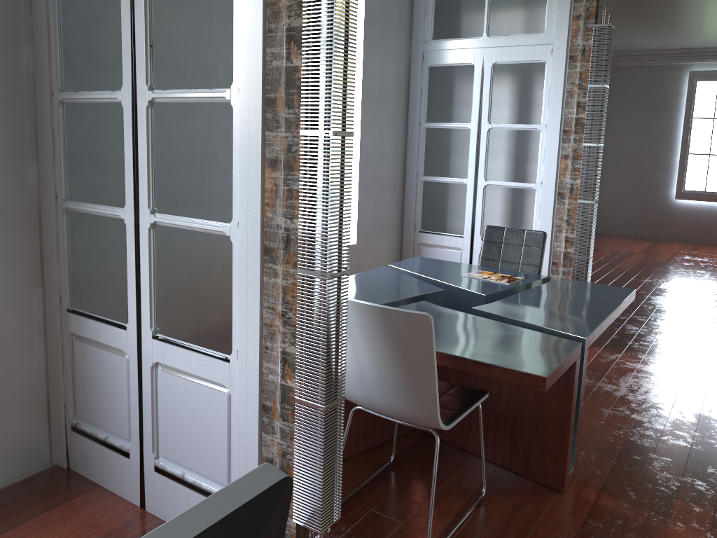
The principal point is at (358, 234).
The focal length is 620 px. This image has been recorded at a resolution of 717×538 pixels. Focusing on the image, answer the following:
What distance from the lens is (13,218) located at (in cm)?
253

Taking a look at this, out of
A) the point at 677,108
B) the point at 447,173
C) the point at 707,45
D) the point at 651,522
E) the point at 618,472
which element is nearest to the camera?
the point at 651,522

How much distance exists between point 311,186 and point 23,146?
148 centimetres

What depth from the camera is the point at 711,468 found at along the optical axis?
9.56 feet

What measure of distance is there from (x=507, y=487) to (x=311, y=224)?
1.66 meters

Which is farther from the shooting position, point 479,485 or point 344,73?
point 479,485

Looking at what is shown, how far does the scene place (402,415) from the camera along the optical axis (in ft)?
7.32

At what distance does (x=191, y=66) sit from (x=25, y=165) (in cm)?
100

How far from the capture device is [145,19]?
2.13 metres

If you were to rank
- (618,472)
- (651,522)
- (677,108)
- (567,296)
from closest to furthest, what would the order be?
(651,522) → (618,472) → (567,296) → (677,108)

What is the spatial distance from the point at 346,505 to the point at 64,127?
1901mm

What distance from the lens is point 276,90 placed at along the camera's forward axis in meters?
1.81

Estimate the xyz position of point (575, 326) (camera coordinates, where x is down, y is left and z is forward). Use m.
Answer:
(0.42, -0.99, 2.83)

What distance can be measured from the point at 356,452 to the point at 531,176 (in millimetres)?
2872

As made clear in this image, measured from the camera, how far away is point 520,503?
258cm

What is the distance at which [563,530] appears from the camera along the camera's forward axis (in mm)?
2405

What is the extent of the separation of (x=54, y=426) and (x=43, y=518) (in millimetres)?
451

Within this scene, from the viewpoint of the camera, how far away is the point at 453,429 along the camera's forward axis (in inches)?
119

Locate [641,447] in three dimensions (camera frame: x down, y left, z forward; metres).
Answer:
(1.06, -1.41, 3.09)

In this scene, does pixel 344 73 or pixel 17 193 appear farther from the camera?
pixel 17 193

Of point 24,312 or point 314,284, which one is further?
point 24,312

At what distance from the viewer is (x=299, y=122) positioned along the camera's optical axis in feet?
5.82

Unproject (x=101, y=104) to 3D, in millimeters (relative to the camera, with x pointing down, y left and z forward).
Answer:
(-490, 966, 2333)
